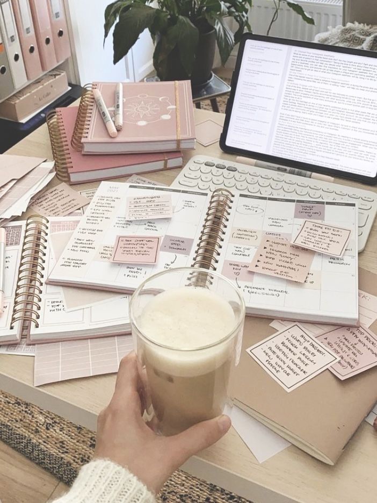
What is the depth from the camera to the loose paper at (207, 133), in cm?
104.9
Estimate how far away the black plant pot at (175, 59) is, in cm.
142.3
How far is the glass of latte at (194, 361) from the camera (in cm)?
48.8
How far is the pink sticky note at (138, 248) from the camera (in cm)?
71.6
